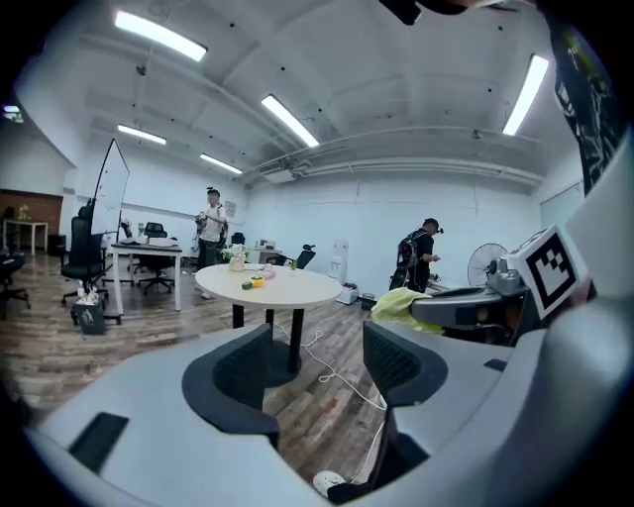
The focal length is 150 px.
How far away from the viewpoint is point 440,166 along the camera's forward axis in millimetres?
2103

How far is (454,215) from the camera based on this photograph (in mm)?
2256

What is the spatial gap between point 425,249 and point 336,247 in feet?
6.20

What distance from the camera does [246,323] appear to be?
5.264 feet

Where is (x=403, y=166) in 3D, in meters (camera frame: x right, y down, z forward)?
(1.739, -1.695, 2.490)

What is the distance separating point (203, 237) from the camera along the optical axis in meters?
2.22

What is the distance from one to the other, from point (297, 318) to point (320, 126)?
12.156ft

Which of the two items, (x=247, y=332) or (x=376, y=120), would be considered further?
(x=376, y=120)

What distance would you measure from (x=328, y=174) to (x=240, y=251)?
12.038 feet

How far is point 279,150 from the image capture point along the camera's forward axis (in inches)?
143.70

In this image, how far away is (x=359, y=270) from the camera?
10.554 feet

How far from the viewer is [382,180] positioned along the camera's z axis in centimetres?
310.1

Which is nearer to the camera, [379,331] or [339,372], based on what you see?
[379,331]

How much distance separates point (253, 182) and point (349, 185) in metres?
4.07

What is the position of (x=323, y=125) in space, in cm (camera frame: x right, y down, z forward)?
(16.4, -279.0, 270.8)

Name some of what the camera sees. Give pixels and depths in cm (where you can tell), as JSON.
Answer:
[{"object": "table", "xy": [297, 290], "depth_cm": 80.6}, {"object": "fan", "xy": [485, 262]}]

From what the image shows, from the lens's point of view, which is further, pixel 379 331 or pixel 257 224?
pixel 257 224

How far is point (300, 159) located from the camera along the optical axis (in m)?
3.68
